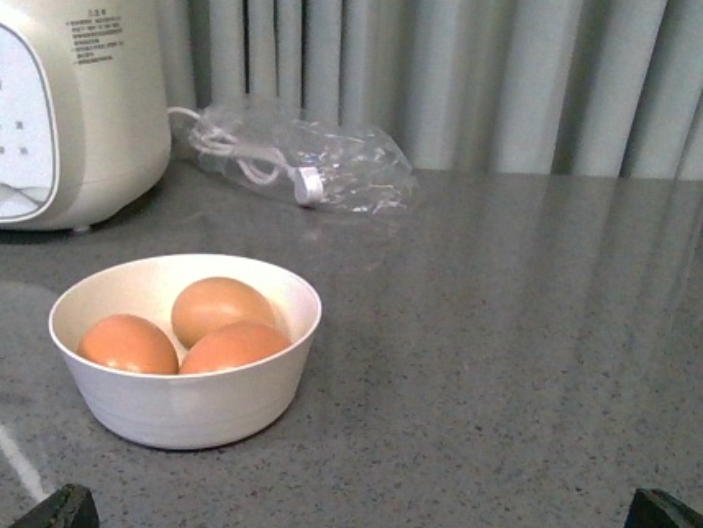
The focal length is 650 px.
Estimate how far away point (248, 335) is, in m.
0.277
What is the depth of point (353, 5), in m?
0.615
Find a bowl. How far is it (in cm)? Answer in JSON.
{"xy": [205, 409], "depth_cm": 25.5}
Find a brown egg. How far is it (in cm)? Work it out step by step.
Pixel: (125, 341)
Edges: (85, 334), (174, 352)
Size in the image = sqrt((174 - 85)^2 + (352 - 334)^2) = 91 px
Physical size ≈ 3.9 cm
Distance = focal length * physical size / size in the image = 650 * 3.9 / 91 = 27.9 cm
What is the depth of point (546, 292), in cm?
42.5
